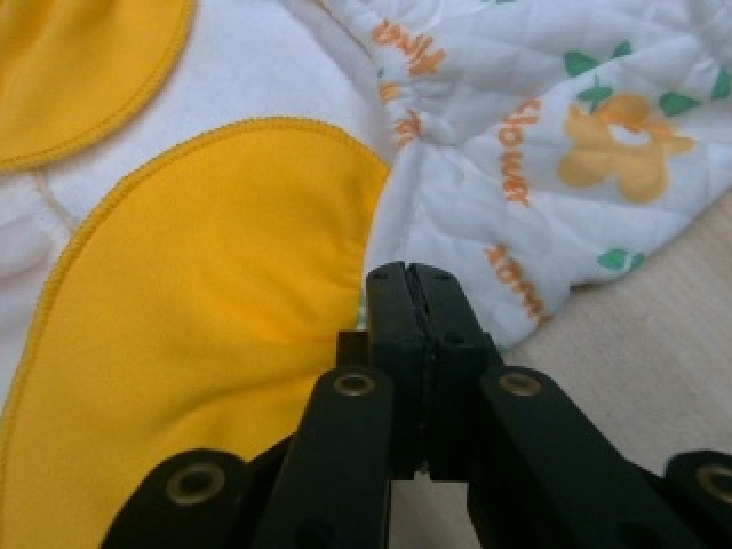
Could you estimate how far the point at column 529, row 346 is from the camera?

3.8 in.

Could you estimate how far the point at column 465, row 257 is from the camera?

3.9 in.

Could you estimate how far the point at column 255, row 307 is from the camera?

3.8 in.

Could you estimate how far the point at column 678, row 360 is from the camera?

4.4 in.

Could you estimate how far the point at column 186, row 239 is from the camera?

4.7 in.

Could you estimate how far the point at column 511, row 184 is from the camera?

4.1 in.

